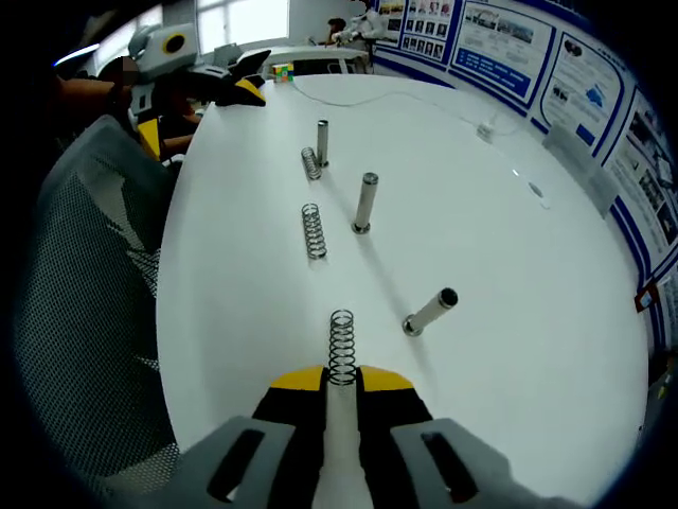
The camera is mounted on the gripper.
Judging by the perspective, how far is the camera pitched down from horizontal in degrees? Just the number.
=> 57
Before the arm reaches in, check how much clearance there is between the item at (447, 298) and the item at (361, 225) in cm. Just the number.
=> 8.3
